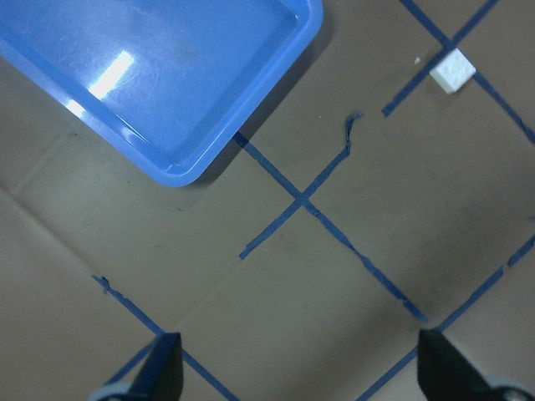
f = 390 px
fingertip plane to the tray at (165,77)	29 centimeters.
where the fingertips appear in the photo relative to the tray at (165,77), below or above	Below.
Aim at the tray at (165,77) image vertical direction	Up.
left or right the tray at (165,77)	Left.
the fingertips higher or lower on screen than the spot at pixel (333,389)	Higher.
